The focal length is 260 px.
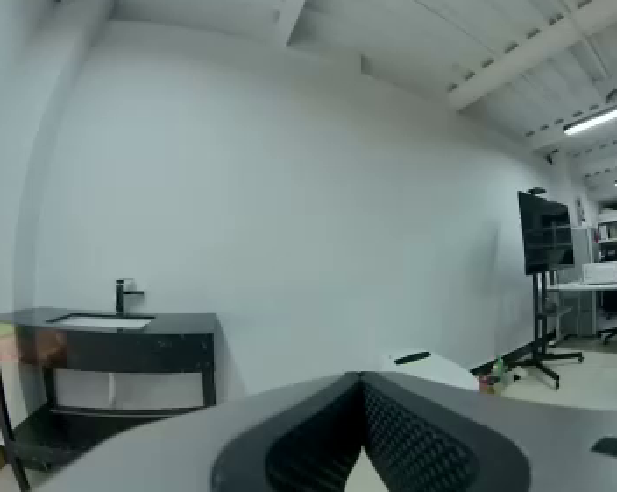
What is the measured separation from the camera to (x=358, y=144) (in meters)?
1.878

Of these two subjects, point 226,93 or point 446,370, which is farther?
point 226,93

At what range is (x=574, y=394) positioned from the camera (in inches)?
53.02

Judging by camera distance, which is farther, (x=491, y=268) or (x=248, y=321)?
(x=491, y=268)

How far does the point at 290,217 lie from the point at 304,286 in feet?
1.434

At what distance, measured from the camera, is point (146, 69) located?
4.710ft

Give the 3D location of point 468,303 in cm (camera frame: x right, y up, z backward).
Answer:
(145.2, -54.9, -212.9)

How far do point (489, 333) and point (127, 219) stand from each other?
121.98 inches

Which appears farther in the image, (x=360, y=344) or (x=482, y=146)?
(x=482, y=146)

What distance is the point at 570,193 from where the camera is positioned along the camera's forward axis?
3.032m

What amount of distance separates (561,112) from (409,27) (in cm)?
254.4

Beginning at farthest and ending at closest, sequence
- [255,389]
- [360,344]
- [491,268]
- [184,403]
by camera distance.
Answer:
[491,268], [360,344], [255,389], [184,403]

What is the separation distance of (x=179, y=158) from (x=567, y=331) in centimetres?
488.0

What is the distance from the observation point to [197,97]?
1.530 meters

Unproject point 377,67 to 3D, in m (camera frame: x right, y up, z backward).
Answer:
(0.592, 1.663, -2.104)

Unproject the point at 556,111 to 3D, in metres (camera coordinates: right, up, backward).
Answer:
(3.076, 1.736, -2.237)

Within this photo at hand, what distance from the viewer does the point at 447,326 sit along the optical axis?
6.623 ft

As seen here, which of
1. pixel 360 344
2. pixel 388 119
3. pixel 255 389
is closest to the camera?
pixel 255 389

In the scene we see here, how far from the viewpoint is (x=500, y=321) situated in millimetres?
2285

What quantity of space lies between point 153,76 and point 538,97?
3.738 meters

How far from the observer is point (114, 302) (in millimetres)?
1320

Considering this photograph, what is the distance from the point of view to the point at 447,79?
6.954ft

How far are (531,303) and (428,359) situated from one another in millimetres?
2166
